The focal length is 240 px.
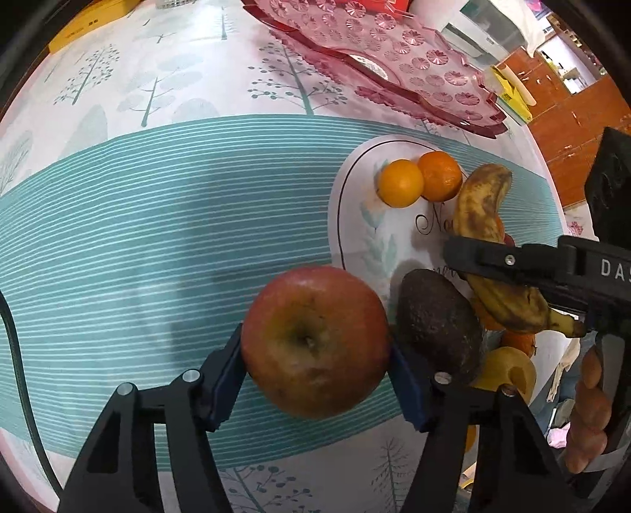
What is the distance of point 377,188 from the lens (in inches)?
6.51

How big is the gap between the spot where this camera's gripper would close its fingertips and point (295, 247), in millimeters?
49

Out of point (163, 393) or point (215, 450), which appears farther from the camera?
point (215, 450)

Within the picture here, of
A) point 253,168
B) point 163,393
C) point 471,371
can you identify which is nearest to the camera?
point 163,393

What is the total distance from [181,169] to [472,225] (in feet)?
0.59

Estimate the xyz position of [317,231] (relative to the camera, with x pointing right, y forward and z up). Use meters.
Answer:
(0.002, 0.146, 0.022)

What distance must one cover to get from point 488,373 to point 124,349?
246mm

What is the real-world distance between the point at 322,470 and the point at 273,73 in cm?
31.0

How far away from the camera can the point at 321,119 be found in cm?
16.3

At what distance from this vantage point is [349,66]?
9.2cm

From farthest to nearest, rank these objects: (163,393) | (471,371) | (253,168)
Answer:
(253,168)
(471,371)
(163,393)

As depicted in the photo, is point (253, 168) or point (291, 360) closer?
point (291, 360)

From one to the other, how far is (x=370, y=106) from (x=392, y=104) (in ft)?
0.22

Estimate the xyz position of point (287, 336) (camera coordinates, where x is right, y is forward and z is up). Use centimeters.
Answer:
(-0.9, 8.3, -2.4)

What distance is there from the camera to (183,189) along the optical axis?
0.13 metres

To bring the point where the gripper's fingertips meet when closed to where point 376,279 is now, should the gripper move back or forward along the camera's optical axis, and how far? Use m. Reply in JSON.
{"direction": "forward", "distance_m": 0.022}

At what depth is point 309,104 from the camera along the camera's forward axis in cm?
16.3

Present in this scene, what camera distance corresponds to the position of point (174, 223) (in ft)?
0.40

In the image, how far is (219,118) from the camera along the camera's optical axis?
0.456ft

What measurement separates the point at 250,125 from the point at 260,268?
0.10 m

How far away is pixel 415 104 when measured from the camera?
103mm

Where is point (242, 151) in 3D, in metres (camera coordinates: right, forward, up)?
(-0.046, 0.140, 0.076)

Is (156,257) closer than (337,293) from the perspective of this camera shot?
No

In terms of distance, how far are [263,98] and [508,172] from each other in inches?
7.91

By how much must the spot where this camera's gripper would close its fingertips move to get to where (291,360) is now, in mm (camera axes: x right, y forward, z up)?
(-8, -52, 3)

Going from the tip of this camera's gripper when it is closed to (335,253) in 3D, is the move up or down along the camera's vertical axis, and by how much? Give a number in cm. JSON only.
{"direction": "up", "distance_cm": 4.4}

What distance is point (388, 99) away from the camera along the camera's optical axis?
0.12 meters
